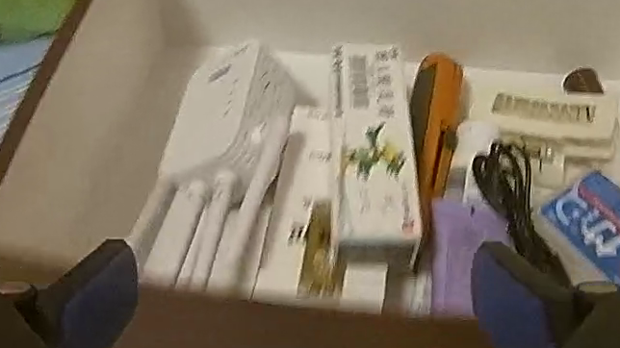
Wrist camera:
Q: If the arm swaps the places of the blue-and-white pack and the white router, which way does the blue-and-white pack travel in the image, left or right?
A: left
Q: Does nudging the blue-and-white pack on its right side, as the camera sees it, move it farther or closer, relative to the white router?
A: closer
Q: If you rotated this photo by 180 degrees, would the blue-and-white pack be the lower of the two, compared with the white router?
A: no
